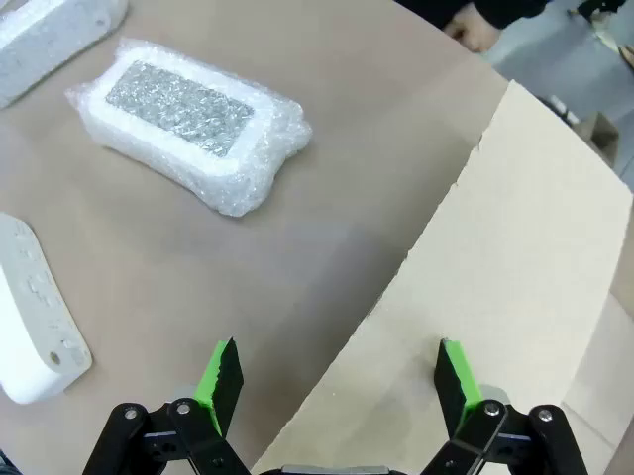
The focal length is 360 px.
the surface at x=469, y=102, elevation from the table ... 0 millimetres
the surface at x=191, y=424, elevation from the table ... 162 millimetres
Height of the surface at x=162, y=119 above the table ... 52 millimetres
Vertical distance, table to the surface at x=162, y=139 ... 51 millimetres
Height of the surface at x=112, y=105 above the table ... 51 millimetres
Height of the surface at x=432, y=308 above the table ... 108 millimetres
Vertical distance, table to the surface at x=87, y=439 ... 0 millimetres
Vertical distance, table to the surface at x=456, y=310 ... 108 millimetres
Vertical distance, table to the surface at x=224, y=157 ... 51 millimetres
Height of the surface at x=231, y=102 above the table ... 51 millimetres
